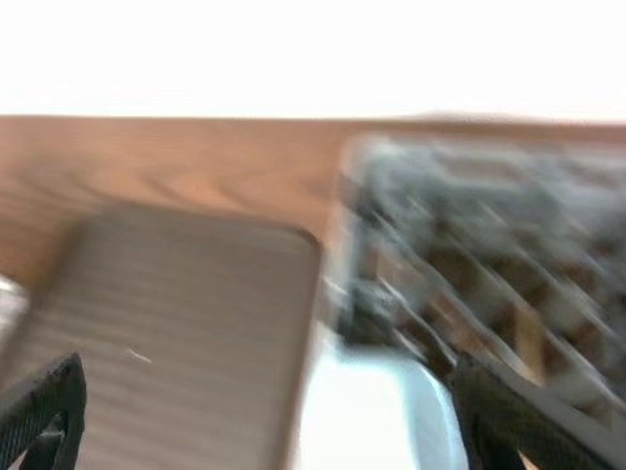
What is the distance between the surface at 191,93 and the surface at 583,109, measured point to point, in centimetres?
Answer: 42.8
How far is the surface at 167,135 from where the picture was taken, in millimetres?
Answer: 525
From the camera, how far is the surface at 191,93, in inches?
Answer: 19.7
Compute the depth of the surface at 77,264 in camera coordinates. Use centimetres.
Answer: 44.8
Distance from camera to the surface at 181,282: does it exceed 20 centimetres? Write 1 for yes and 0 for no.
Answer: 1
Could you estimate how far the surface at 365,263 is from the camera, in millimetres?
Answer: 404
